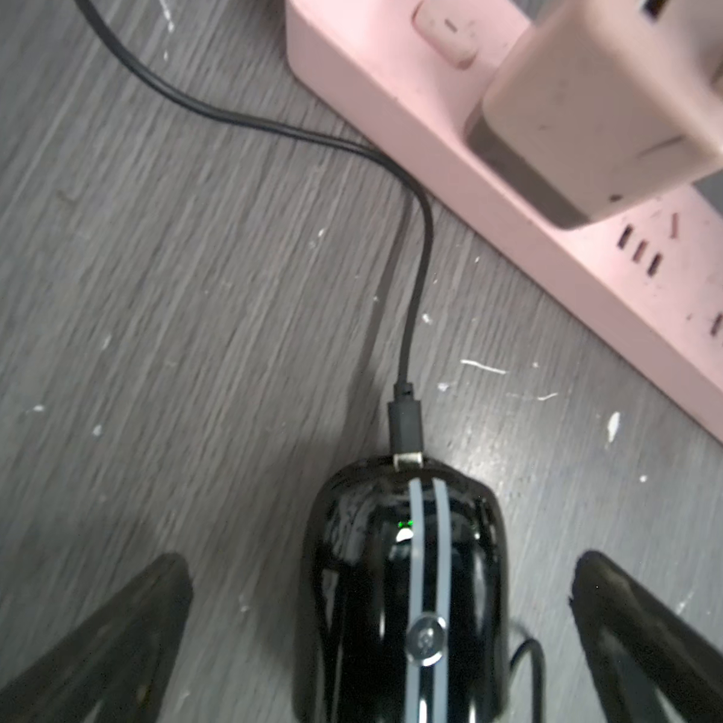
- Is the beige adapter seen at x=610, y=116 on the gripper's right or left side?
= right
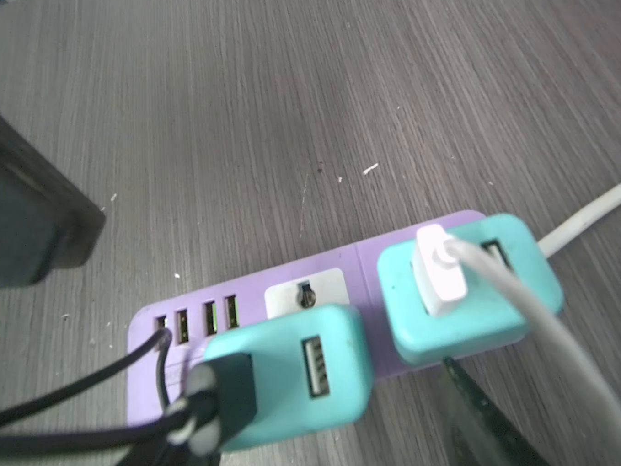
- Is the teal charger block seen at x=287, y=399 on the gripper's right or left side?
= left
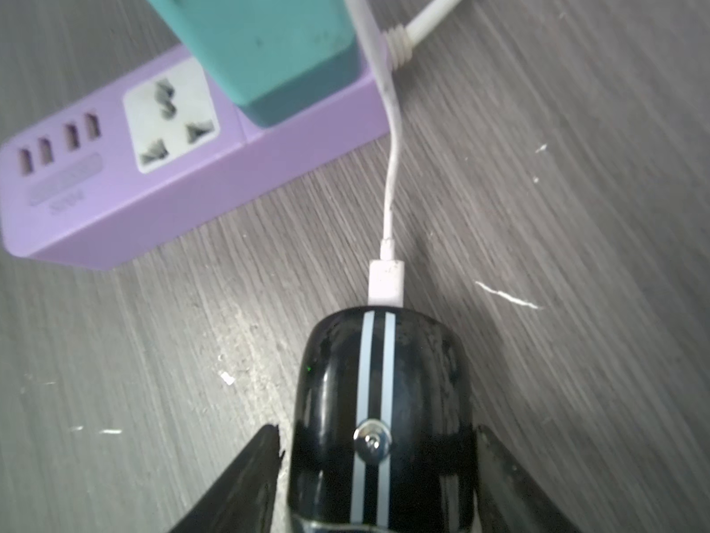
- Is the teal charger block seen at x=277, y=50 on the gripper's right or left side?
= left
